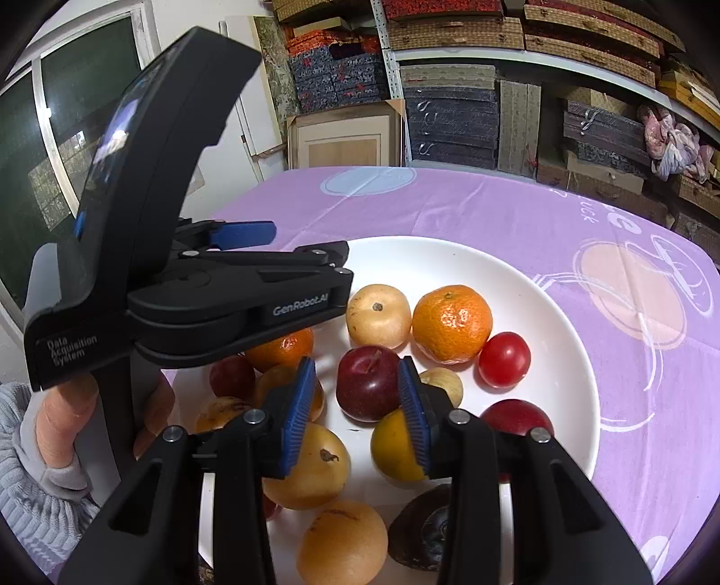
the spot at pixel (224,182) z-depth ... 117.1 centimetres.
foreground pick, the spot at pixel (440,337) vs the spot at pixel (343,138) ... The spot at pixel (440,337).
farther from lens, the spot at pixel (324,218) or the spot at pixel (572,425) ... The spot at pixel (324,218).
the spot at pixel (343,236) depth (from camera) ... 31.6 centimetres.
